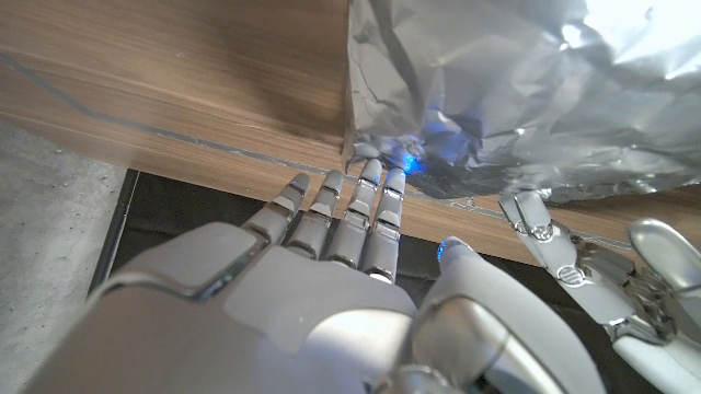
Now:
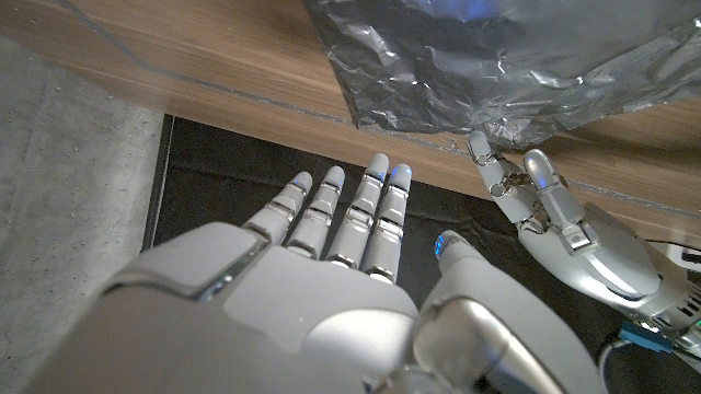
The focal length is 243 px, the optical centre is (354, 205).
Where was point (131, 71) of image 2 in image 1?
[74, 120]
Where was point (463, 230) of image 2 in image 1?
hidden
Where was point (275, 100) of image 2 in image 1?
[250, 151]
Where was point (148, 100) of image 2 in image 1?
[108, 153]
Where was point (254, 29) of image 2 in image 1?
[212, 54]
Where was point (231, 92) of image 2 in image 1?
[197, 142]
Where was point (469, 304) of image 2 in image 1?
on the gripper
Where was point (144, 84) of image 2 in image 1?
[94, 135]
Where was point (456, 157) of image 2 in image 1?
[469, 213]
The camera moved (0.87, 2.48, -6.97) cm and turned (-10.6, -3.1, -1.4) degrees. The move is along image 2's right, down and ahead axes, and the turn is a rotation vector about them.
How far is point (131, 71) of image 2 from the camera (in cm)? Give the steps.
Match in image 1: (74, 120)
Lens distortion: small, but non-square pixels can throw off triangulation
Estimated depth ≈ 35.9 cm
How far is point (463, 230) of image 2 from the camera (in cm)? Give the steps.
Match in image 1: hidden, so can't triangulate
Estimated depth ≈ 61.9 cm
